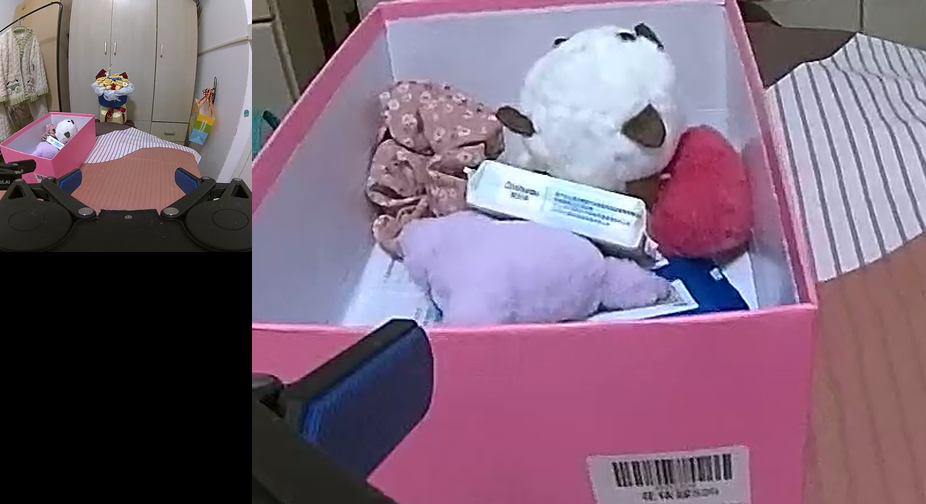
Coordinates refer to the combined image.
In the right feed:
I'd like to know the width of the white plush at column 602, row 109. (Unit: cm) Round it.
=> 7 cm
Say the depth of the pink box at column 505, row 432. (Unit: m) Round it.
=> 0.24 m
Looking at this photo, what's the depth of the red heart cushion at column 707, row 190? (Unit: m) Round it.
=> 0.39 m
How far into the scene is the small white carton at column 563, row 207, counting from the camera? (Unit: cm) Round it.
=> 36 cm
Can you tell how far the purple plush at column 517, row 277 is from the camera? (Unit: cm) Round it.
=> 32 cm
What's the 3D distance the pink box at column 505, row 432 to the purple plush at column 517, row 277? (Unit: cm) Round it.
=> 9 cm
